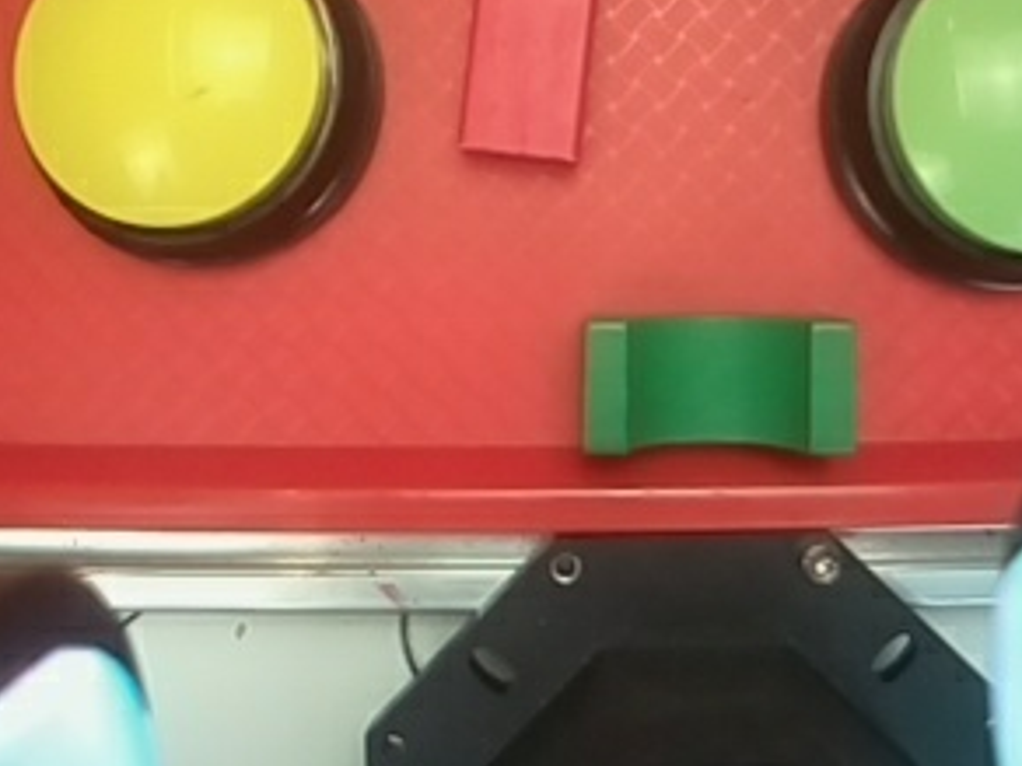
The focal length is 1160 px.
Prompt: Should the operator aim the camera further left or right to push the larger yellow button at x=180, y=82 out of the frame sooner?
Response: right

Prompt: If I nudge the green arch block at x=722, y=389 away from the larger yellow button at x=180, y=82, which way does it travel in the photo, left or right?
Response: right

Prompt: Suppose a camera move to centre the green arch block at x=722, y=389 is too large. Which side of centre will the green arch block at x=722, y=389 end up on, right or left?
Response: left

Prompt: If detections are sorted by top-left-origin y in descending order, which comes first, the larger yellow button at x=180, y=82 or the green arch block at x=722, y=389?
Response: the green arch block

